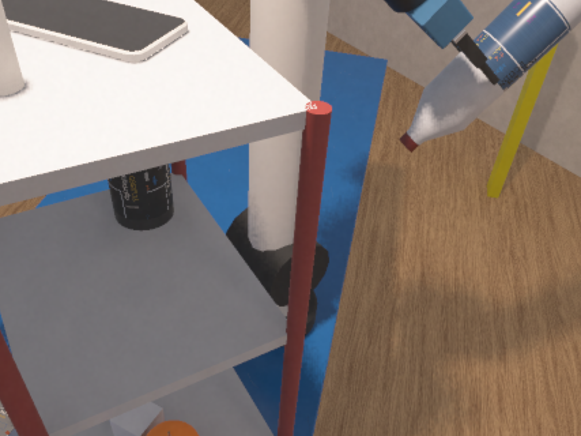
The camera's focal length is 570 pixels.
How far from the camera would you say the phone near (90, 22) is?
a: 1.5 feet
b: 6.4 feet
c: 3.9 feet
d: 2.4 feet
a

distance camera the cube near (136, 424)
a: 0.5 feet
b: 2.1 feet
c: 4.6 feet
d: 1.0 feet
b

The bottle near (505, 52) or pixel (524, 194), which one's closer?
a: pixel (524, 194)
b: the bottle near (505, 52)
b

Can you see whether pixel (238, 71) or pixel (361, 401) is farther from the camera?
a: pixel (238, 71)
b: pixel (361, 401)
b

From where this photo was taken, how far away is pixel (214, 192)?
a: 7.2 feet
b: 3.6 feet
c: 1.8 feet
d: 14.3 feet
b

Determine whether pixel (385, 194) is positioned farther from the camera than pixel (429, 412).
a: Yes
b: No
a

